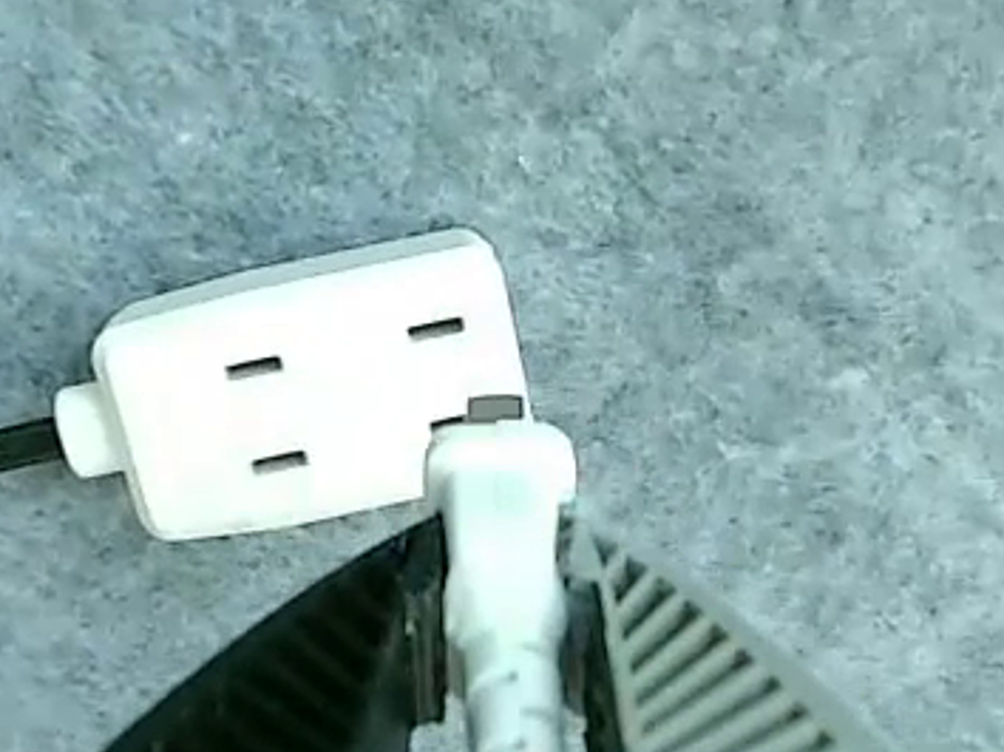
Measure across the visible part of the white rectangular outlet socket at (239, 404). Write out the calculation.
True size ≈ 5.7 cm
Opposite edges: (60, 442), (518, 347)
Apparent size = √((518 − 60)² + (442 − 347)²) = 468 px
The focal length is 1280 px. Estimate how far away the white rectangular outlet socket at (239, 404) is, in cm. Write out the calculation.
Depth = focal length × true size / apparent size = 1280 × 5.7 / 468 = 15.6 cm
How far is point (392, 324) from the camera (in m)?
0.150
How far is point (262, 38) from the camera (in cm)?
15.5
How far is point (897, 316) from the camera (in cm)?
18.1
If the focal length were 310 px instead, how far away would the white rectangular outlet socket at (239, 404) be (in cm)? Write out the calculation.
Depth = focal length × true size / apparent size = 310 × 5.7 / 468 = 3.8 cm
